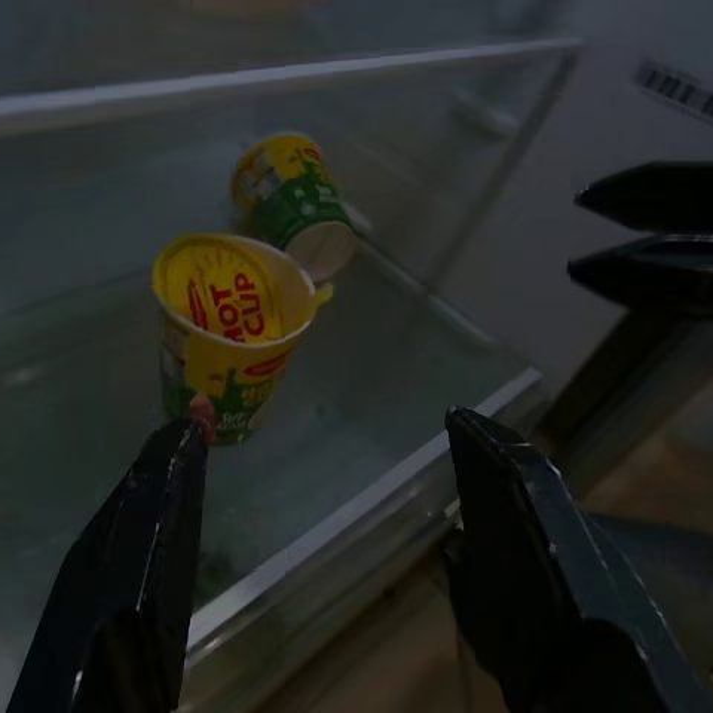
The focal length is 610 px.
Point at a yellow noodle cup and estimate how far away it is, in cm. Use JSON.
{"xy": [241, 303], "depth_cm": 28.7}
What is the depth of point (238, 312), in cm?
28.5
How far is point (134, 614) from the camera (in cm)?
6.7
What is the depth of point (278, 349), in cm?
26.0
